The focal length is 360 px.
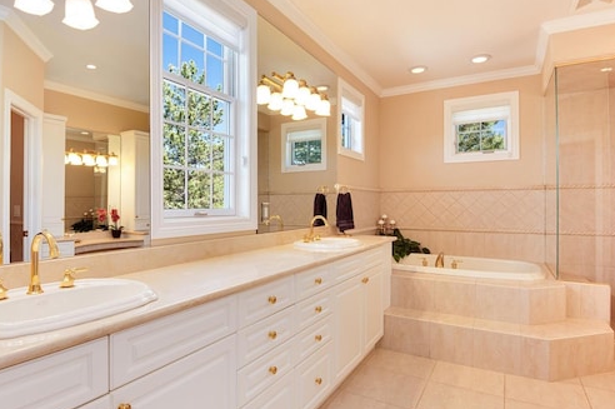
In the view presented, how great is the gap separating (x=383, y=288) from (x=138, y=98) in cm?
245

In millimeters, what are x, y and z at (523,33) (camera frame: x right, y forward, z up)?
(1841, 3321, 1483)

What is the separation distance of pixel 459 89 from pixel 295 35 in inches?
96.4

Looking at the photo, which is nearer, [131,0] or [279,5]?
[131,0]

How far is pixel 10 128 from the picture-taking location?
113 centimetres

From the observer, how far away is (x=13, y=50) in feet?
3.74

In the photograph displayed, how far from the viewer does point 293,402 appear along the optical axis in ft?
5.72

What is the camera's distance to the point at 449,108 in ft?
14.7

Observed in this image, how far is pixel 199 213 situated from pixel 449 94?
11.9 feet

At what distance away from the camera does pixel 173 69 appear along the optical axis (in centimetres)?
181

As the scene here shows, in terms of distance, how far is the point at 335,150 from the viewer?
3398 mm

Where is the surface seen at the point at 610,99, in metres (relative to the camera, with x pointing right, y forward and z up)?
(2.75, 3.61, 0.97)

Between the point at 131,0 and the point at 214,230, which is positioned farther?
the point at 214,230

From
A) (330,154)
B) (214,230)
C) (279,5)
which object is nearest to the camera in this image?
(214,230)

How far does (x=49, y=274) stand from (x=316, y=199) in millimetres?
2150

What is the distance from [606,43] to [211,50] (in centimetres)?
315

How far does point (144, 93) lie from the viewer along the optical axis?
1623 mm

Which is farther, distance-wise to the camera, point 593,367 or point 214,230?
point 593,367

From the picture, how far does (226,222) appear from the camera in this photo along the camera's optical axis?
7.03 feet

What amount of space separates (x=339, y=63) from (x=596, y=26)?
2.05 meters

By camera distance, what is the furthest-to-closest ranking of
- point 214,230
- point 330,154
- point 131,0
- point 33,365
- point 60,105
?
point 330,154
point 214,230
point 131,0
point 60,105
point 33,365

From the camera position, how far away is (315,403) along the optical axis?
1.96m

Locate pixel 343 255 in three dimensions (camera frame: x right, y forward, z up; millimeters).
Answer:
(207, 2258, -312)
